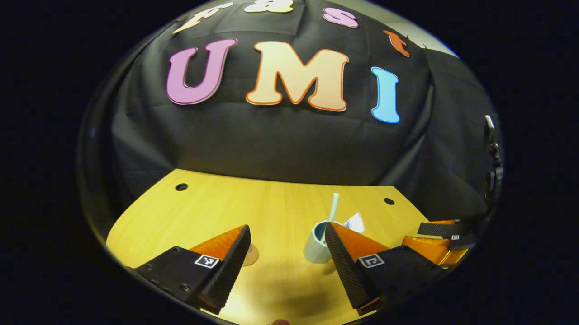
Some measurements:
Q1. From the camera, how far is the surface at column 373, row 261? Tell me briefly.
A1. I'd say 6.0 centimetres.

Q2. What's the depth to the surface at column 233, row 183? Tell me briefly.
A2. Somewhere near 54.3 centimetres.

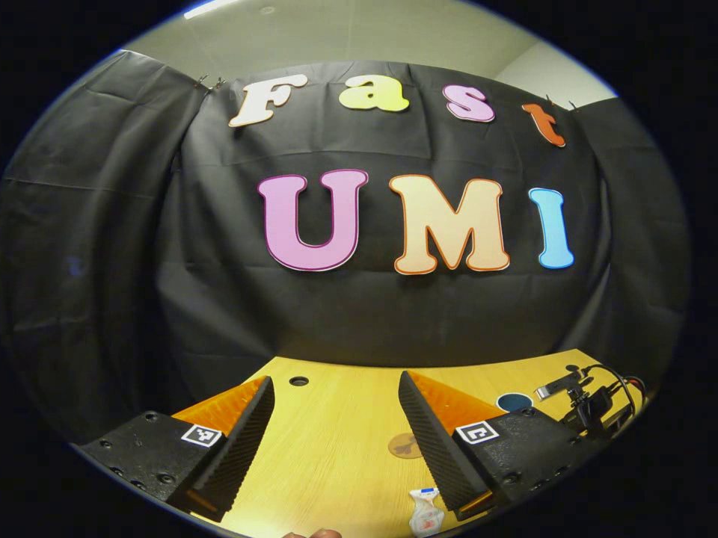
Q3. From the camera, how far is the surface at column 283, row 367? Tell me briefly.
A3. I'd say 64.4 centimetres.

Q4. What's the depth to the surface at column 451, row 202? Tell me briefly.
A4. Somewhere near 60.2 centimetres.

